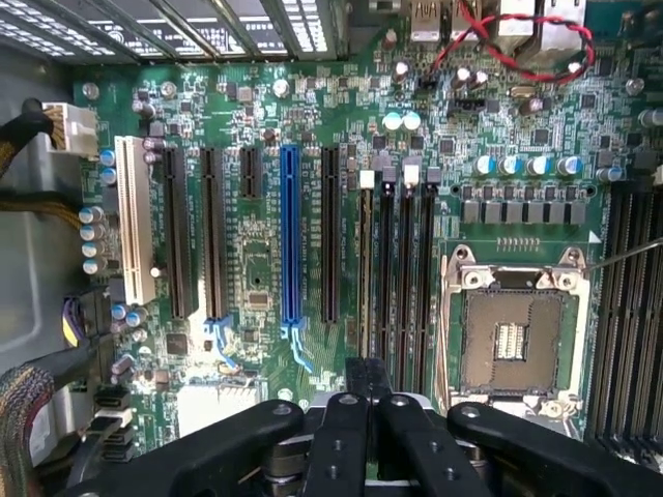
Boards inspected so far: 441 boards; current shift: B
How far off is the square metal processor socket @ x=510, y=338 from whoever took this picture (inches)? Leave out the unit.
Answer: 8.4
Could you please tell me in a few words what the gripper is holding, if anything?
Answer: Nothing that can be seen
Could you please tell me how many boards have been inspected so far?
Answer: 441 boards
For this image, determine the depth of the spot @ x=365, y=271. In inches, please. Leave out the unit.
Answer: 8.3
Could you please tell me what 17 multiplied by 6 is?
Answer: It is 102
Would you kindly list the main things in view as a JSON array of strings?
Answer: ["green motherboard", "processor socket", "blue expansion slot", "black expansion slots", "white expansion slot", "memory slots", "capacitors", "red and black twisted wire", "cable bundles", "black gripper"]
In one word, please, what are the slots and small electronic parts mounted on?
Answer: Motherboard
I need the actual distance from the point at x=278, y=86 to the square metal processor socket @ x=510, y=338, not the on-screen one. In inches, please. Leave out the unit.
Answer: 6.9
